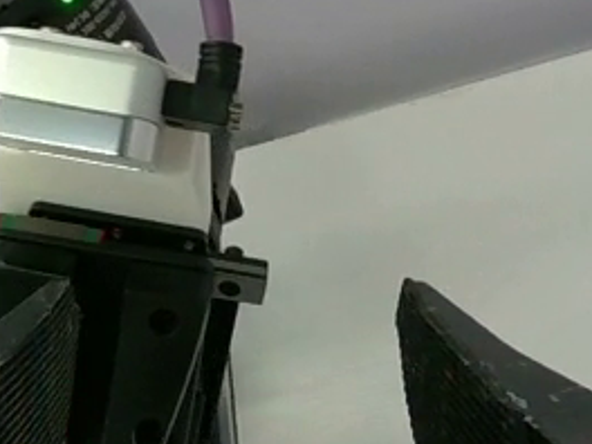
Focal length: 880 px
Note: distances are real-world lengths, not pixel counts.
straight-line distance the spot at [37, 48] to the spot at [202, 330]: 8.4cm.
lens-to-spot at [487, 21] distance: 80.3cm.
the spot at [84, 19]–the spot at [285, 415] distance: 39.0cm.
the spot at [285, 415] distance from lens: 61.0cm.
the spot at [207, 270] z-depth: 23.0cm.
distance from camera to the spot at [37, 48]: 18.8cm.
